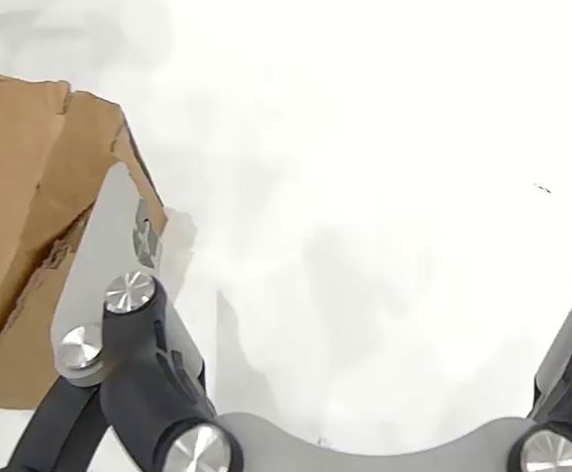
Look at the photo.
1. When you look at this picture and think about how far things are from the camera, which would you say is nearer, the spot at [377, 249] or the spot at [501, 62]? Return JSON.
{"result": "spot at [377, 249]"}
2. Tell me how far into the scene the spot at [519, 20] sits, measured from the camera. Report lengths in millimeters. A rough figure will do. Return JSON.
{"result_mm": 282}
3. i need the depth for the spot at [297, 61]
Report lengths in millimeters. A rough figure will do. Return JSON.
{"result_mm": 266}
